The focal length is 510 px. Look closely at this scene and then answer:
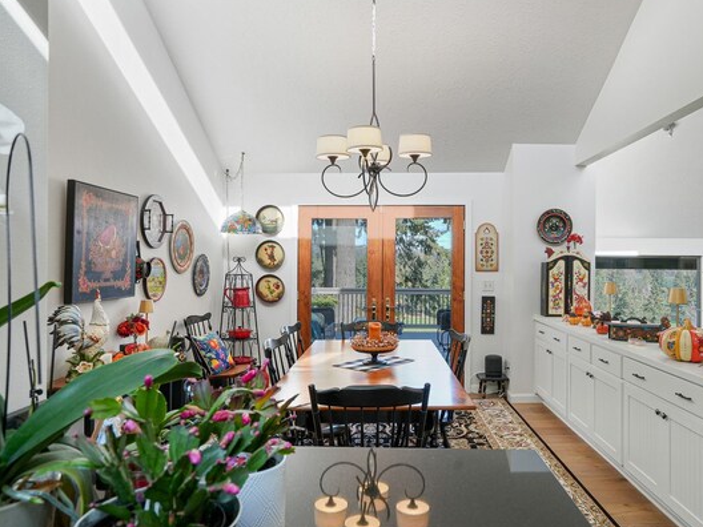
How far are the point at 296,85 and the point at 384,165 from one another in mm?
1753

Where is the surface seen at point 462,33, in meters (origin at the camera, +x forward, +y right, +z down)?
(3.90, 0.86, -1.78)

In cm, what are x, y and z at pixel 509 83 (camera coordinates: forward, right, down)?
(437, 138, -157)

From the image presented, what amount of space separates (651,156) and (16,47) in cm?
526

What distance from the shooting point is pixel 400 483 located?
114 cm

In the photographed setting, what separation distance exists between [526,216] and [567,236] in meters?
0.47

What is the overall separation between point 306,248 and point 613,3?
382cm

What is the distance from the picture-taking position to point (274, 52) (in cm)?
421

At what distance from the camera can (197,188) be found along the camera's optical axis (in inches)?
201

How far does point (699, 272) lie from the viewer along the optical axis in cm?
618

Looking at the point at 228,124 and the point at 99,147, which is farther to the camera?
the point at 228,124

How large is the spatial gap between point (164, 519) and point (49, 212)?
8.65ft

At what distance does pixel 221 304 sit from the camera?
588cm

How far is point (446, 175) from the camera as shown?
5.84 metres

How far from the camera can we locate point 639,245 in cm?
616

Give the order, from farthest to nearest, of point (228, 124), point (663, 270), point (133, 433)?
point (663, 270), point (228, 124), point (133, 433)

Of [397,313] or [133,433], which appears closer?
[133,433]

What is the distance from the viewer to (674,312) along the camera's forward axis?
615cm

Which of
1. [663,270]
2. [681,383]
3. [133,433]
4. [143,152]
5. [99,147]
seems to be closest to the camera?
[133,433]

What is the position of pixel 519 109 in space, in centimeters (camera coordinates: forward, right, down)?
(469, 159, -145)

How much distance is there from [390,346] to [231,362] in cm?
187

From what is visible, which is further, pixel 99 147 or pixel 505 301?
pixel 505 301

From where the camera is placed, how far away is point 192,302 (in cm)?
496
